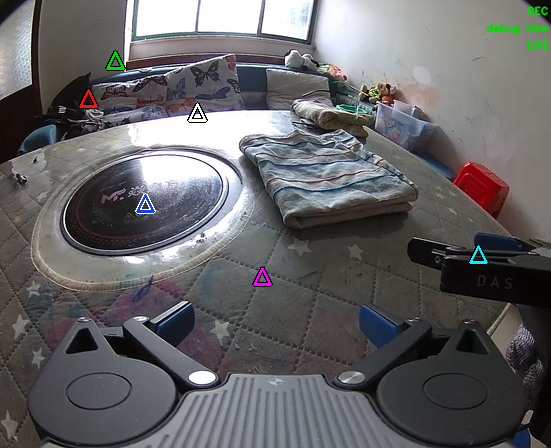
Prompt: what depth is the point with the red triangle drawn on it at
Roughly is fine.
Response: 123 cm

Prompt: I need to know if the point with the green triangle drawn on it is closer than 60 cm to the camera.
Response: No

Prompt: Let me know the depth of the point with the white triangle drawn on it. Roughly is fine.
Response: 162 cm

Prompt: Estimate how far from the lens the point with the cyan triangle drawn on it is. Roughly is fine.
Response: 12 cm

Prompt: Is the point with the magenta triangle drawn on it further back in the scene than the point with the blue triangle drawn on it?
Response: No

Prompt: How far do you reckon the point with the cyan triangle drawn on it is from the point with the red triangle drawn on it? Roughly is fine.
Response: 212 cm

